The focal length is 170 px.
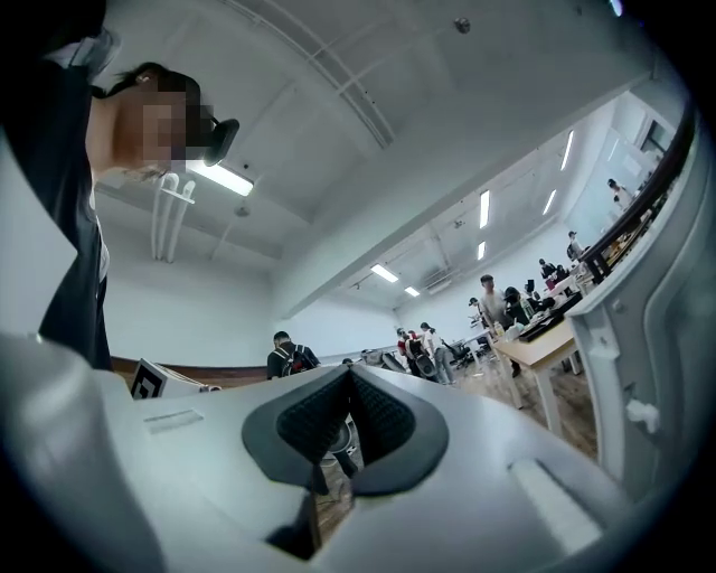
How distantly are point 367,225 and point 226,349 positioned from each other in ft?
8.382

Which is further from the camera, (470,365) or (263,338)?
(470,365)

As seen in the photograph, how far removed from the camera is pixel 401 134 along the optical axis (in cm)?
183.6

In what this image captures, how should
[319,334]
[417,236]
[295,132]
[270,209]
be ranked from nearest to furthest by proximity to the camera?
[295,132] < [270,209] < [319,334] < [417,236]

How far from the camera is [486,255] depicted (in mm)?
4725

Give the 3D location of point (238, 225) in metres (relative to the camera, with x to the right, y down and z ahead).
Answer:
(-1.788, -0.912, 2.283)

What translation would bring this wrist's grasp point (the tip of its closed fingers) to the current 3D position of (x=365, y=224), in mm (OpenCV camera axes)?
(153, -773, 1879)

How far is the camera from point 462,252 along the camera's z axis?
5089 mm

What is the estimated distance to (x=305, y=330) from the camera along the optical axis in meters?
3.135

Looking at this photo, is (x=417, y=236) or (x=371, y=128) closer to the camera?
(x=371, y=128)

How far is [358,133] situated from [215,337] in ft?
10.984

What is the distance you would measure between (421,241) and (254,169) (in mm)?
3847

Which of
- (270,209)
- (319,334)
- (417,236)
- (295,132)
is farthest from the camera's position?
(417,236)

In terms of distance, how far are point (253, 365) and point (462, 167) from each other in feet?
12.009

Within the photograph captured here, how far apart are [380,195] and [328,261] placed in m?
1.082

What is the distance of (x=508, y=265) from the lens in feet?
14.051

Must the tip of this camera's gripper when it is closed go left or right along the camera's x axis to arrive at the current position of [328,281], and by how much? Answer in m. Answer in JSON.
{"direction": "left", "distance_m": 0.319}

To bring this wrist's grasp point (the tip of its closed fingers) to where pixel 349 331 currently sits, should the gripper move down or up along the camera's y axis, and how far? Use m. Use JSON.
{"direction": "down", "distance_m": 1.119}

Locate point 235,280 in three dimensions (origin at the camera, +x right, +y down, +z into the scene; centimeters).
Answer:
(-200.6, -5.8, 255.4)

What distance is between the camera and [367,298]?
530.1cm

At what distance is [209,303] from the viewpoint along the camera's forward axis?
2057 mm

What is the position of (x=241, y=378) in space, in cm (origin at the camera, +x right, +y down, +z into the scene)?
(-159.2, 135.3, 196.4)

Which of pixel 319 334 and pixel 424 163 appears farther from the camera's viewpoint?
pixel 319 334

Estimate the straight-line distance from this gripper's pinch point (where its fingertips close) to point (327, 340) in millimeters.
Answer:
3521

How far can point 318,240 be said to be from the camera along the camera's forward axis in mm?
2450

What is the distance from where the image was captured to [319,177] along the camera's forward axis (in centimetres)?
221.0

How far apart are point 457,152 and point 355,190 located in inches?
53.31
